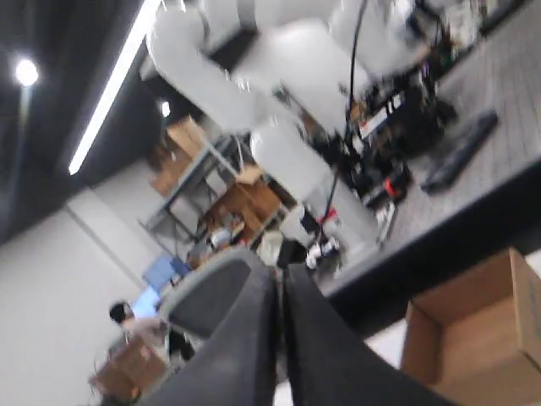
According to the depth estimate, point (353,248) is 844 mm from the camera.
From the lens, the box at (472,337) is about 516 mm away.
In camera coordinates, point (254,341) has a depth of 82 mm.
